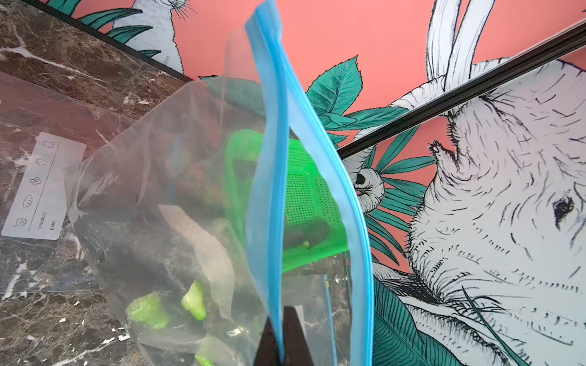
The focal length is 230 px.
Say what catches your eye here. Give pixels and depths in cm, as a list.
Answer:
- empty labelled bag (40, 186): 30.4 cm

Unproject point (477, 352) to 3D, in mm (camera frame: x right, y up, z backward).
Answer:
(404, -349, -528)

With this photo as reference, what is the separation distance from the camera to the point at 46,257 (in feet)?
0.95

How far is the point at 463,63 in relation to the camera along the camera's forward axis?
60.0cm

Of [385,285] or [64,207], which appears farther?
[385,285]

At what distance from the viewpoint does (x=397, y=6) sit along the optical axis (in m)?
0.47

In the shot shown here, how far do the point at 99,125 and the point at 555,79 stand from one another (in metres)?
0.93

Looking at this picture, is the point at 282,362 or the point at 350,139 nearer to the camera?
the point at 282,362

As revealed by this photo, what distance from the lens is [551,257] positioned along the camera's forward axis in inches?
19.14

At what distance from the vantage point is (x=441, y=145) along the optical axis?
691mm

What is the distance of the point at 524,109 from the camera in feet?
1.89

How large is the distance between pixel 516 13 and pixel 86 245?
855mm

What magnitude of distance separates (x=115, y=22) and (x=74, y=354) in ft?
1.69

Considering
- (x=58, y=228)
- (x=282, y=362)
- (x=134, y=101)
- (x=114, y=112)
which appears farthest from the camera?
(x=134, y=101)

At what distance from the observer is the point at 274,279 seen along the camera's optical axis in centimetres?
8.6

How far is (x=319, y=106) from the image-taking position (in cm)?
70.4

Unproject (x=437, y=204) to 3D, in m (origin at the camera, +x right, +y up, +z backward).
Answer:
(0.392, -0.056, -0.658)

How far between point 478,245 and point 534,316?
0.15 meters
